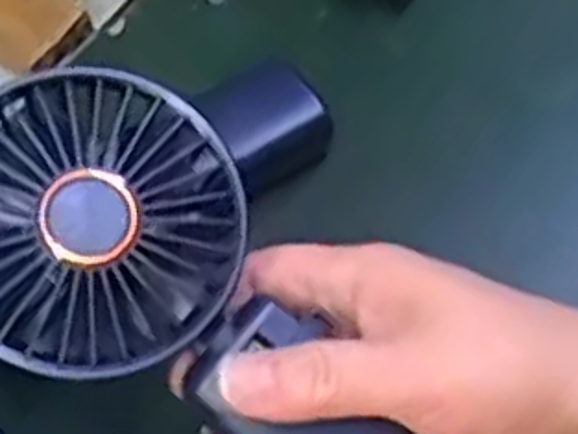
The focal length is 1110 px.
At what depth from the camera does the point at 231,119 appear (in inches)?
19.26

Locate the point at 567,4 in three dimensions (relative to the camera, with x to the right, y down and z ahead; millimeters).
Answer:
(129, -98, 506)

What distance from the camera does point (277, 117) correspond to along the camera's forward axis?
473 millimetres

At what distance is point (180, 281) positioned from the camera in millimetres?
350

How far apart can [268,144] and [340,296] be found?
15.1 cm

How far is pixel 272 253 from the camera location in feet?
1.127

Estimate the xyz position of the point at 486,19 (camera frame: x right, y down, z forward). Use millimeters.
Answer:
(91, -92, 511)

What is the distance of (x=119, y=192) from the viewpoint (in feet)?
1.028

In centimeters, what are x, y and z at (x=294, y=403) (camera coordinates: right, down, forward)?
(0.2, 5.1, 30.3)

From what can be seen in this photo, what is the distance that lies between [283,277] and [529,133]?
0.212m

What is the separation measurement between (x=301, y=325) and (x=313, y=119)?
0.154 metres

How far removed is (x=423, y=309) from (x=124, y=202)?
0.090 meters

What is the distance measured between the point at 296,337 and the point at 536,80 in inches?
9.13

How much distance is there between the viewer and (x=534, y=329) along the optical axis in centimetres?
31.5

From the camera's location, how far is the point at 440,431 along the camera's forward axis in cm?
31.3

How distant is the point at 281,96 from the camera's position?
475 mm

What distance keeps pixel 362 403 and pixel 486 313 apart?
0.045m

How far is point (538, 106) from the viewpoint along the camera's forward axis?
50.2 centimetres
